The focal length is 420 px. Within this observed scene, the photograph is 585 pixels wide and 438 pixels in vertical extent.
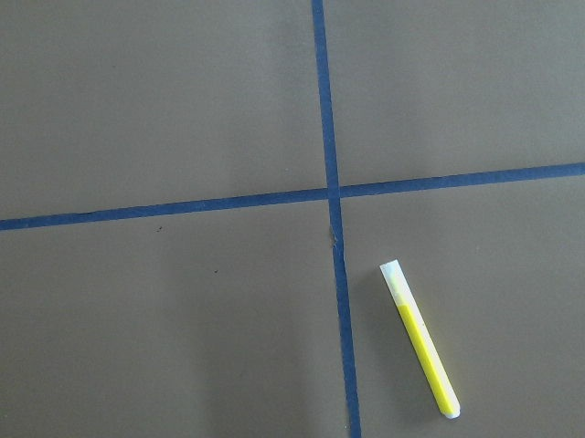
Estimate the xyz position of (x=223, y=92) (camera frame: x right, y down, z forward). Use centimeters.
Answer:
(-6.4, -11.4, 38.5)

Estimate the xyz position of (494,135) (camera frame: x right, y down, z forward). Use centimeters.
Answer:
(17.1, -7.0, 35.9)

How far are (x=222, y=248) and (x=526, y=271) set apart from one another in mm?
258

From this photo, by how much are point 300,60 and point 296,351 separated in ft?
0.845

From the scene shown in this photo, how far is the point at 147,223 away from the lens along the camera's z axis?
38.5 centimetres

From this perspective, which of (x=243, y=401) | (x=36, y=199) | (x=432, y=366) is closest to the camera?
(x=432, y=366)

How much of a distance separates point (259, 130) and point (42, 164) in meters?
0.209

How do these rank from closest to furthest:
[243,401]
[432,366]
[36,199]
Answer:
[432,366] → [243,401] → [36,199]

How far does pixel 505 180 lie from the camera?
0.356 metres

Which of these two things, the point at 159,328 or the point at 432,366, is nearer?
the point at 432,366

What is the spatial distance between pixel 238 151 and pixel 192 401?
0.737 feet

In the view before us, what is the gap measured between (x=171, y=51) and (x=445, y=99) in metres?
0.252

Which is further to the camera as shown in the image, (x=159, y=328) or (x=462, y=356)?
(x=159, y=328)

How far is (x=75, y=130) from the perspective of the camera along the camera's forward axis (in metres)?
0.398

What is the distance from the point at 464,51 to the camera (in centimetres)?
36.6

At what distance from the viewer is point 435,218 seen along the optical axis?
35.9 cm

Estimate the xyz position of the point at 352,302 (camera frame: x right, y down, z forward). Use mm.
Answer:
(50, 73, 361)

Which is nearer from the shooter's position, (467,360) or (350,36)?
(467,360)

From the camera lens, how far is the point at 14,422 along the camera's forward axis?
1.263 ft

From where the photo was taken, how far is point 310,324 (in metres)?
0.364

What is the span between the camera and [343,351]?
35.9 cm

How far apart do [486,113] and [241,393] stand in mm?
320

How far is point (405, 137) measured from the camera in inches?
14.41
